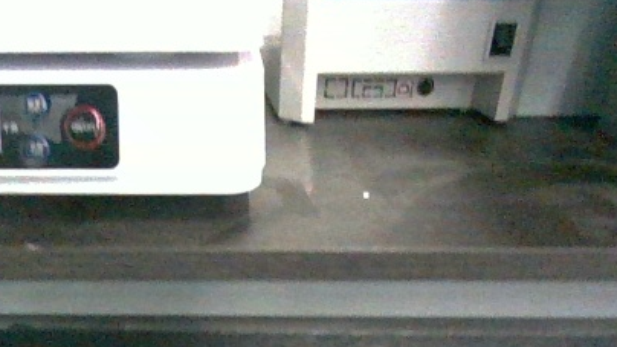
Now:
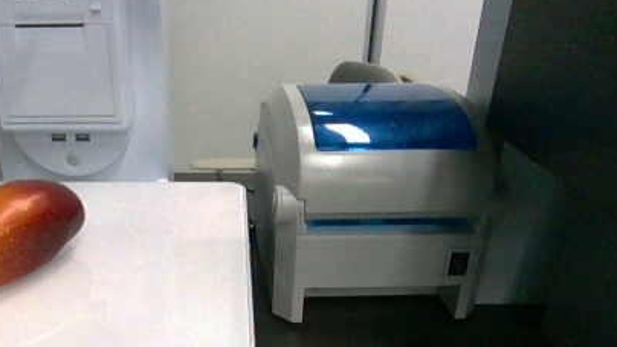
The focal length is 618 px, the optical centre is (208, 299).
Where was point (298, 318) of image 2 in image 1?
[310, 115]
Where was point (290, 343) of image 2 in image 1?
[301, 140]
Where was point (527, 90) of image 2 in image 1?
out of view
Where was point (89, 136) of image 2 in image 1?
out of view
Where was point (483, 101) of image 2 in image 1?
out of view
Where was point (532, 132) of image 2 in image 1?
out of view
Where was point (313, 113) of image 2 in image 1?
out of view
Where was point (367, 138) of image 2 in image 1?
out of view
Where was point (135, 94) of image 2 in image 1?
out of view
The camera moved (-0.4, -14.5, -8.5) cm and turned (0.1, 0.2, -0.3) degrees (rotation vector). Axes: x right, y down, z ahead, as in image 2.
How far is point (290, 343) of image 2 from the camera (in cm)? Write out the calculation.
Same point in image 1: (301, 140)
Lens distortion: small
Corrected for the turn = (301, 140) rotated by (-0.1, -0.2, 0.3) degrees = (300, 142)
Disparity in y = 142 - 343 = -201 px
Pixels from centre = 142 - 299 = -157 px
Depth = (focal length · move down - pixels from centre · move ahead) / disparity = (618 · (-14.5) - (-157) · (-8.5)) / (-201) = (-8961 - 1334.5) / (-201) = -10295.5 / (-201) = 51.2 cm
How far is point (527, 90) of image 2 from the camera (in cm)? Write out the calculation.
Same point in image 1: out of view, so can't triangulate
Depth by eye ≈ 41.9 cm
